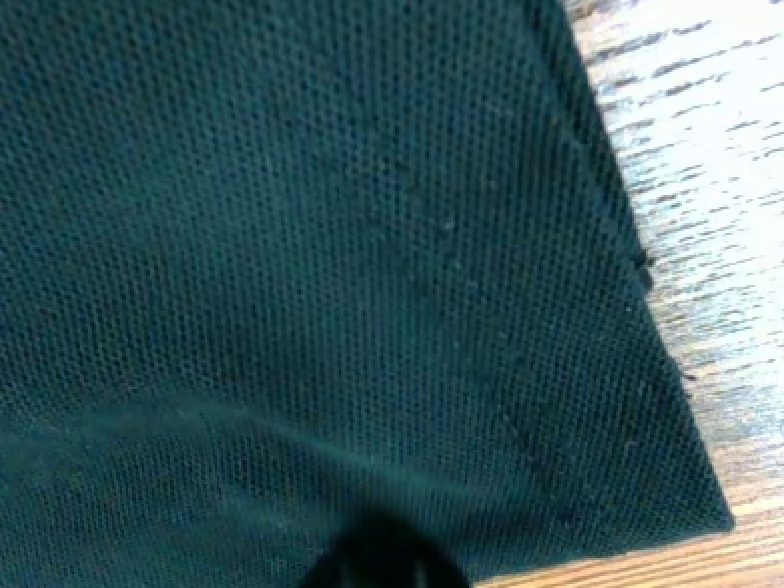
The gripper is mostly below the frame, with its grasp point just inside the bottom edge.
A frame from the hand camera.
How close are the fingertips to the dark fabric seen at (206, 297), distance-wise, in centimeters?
Around 5 centimeters to the dark fabric seen at (206, 297).
